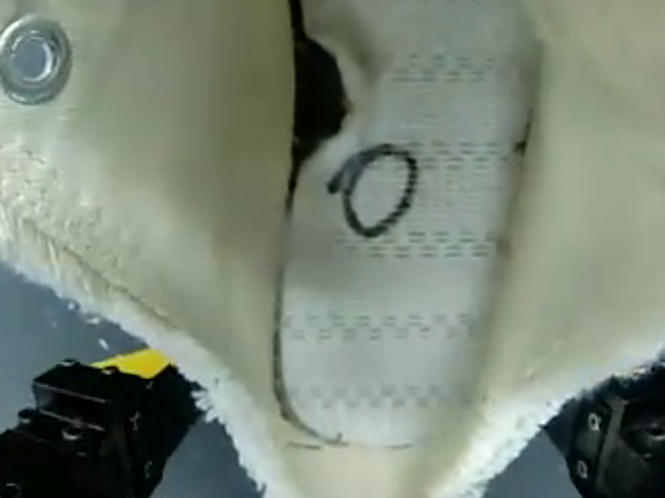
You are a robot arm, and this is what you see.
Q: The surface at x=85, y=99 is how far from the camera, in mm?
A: 50
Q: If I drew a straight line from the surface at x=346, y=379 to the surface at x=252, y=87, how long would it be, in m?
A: 0.088
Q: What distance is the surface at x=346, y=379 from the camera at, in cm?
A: 13.1
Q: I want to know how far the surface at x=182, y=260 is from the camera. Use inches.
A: 2.8
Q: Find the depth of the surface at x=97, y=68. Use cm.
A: 5.1
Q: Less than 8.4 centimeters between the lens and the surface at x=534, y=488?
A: Nope.
